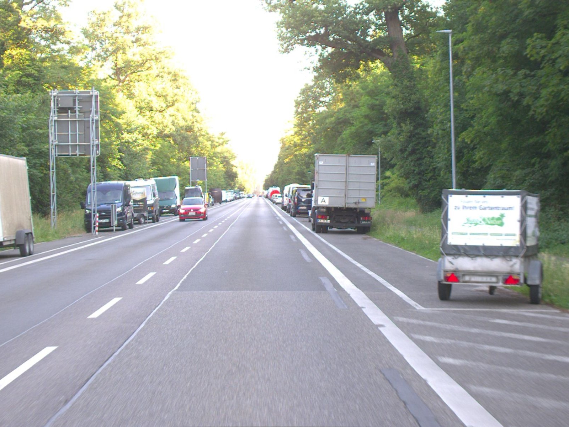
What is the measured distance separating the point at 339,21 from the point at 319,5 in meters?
1.43

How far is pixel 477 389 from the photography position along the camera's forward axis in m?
9.99

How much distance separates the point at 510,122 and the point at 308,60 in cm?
2997

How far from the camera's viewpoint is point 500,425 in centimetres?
841

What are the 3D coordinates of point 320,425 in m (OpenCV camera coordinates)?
(0.25, 1.44, 8.31)

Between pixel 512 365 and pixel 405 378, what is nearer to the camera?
pixel 405 378

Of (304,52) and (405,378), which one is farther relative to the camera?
(304,52)

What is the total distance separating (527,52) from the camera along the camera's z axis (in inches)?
1393

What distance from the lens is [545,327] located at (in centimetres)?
1493

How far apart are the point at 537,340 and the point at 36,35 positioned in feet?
226

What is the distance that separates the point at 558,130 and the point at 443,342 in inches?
1231

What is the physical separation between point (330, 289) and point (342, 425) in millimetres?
11610

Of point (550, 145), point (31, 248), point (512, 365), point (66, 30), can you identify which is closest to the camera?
point (512, 365)

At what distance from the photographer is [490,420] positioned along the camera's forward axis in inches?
340

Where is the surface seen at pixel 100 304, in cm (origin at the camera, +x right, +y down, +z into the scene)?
(-263, 130, 1740)

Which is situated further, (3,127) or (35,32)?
(35,32)

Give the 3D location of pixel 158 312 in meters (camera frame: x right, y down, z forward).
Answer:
(-1.66, 1.30, 15.99)

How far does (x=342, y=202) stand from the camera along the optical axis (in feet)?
156

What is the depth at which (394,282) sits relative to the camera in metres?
21.6

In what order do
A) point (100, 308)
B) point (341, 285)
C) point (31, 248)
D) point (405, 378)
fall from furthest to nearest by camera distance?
point (31, 248), point (341, 285), point (100, 308), point (405, 378)

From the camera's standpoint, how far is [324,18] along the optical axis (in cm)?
6700

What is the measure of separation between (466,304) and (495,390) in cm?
787

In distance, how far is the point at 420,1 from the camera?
6954cm
